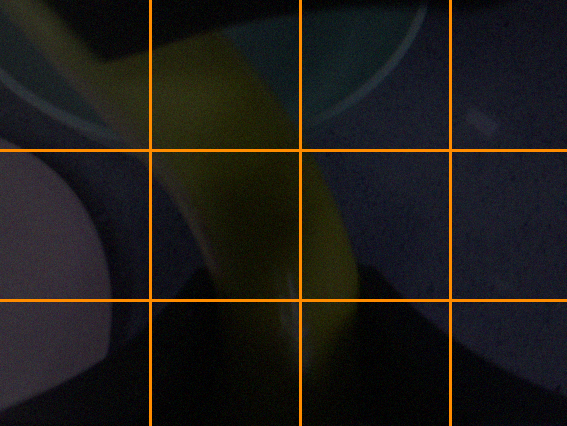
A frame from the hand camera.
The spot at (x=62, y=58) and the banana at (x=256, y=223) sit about 53 mm from each other.
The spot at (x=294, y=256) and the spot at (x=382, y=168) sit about 184 mm from each other.
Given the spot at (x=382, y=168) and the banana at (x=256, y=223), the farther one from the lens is the spot at (x=382, y=168).
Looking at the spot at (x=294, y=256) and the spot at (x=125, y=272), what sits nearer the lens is the spot at (x=294, y=256).
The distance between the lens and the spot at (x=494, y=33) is 296 mm.
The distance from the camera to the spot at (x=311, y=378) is 84 mm.
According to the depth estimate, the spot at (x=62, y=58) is 92 mm from the camera.
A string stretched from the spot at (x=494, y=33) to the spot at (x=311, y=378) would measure 290 mm.
